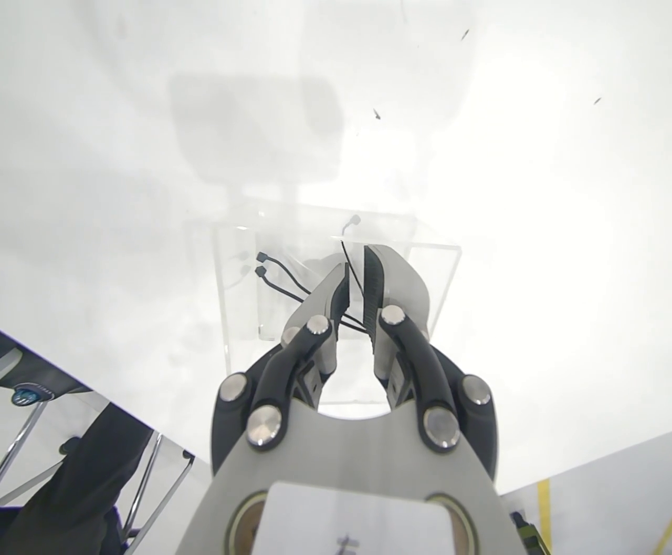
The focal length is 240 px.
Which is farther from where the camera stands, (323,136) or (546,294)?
(546,294)

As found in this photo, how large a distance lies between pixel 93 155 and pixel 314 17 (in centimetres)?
10.9

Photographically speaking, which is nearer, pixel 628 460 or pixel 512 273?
pixel 512 273

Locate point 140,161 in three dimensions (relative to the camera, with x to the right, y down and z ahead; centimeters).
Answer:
(-9.5, -4.4, 10.4)

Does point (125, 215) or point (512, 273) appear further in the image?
point (512, 273)

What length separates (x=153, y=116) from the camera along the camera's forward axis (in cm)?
9.8

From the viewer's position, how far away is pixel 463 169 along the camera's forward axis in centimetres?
12.1

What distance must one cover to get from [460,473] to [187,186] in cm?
14.3

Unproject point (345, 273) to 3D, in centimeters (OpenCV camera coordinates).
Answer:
(-0.5, 0.7, 11.3)

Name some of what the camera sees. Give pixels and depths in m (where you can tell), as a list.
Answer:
- desk (105, 131): 0.098 m
- clear box (235, 294)

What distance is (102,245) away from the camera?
0.117 metres

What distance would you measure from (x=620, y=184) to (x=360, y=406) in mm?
228

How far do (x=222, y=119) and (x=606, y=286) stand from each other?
0.835 feet

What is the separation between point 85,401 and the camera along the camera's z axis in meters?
0.992

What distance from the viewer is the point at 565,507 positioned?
1947mm

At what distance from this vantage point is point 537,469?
272mm

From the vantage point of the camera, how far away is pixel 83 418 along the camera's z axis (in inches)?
40.24

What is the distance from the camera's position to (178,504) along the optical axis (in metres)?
1.358
